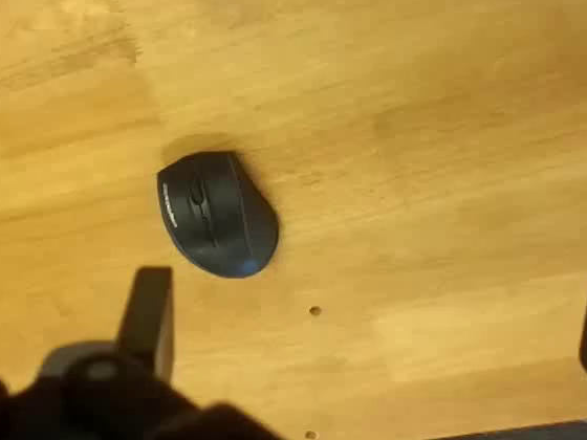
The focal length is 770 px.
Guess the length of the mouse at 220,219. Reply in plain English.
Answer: I'd guess 9.8 cm.
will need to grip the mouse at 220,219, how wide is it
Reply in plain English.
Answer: Maybe 6.8 cm.
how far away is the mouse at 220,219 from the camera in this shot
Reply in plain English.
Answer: It's 51.5 cm away.
